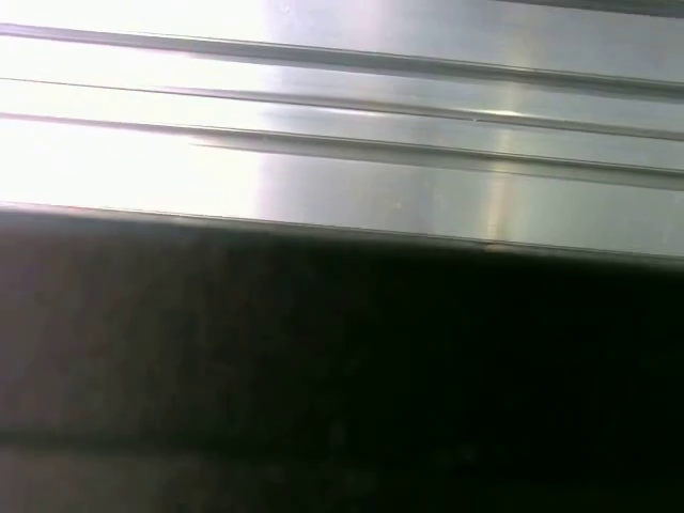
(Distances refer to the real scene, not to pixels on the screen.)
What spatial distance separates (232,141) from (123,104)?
51mm

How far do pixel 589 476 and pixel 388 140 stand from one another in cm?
21.4

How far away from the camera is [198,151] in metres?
0.19

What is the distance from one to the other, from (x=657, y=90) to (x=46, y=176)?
0.27 metres

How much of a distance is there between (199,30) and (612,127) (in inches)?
7.25

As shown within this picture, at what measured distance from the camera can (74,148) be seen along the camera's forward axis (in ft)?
0.61

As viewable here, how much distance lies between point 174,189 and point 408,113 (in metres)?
0.11

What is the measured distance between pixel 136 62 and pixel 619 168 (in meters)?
0.21

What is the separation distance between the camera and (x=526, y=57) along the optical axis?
183 millimetres

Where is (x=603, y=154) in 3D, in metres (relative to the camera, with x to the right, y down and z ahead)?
(0.114, -0.047, 0.182)

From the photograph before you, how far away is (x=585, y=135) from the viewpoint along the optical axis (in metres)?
0.18

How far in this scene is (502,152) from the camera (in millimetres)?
182

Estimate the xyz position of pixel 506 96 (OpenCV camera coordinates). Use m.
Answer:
(0.072, -0.072, 0.184)

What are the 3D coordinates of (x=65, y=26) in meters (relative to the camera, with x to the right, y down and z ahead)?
(-0.119, -0.102, 0.181)

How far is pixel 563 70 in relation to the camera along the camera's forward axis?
18.3cm

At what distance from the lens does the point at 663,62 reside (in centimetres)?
18.3

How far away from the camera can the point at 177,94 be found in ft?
0.61

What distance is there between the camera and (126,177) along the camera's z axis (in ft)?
0.60
